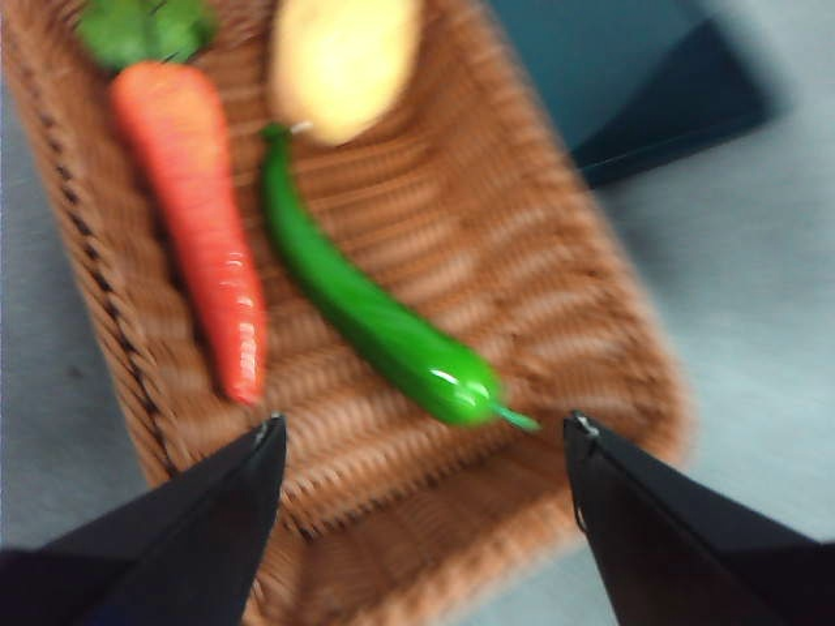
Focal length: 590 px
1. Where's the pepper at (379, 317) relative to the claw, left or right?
Left.
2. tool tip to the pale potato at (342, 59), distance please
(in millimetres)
176 mm.
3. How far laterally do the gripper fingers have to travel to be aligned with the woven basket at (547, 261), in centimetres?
Right 5.3 cm.
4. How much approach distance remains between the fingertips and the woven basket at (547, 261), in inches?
5.5 in.
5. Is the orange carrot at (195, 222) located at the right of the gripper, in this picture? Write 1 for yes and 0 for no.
0
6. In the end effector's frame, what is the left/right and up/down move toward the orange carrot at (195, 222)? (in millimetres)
Left 91 mm, up 24 mm.
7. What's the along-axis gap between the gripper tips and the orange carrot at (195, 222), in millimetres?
115 mm.
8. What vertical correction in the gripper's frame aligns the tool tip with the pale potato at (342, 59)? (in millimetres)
Up 84 mm.
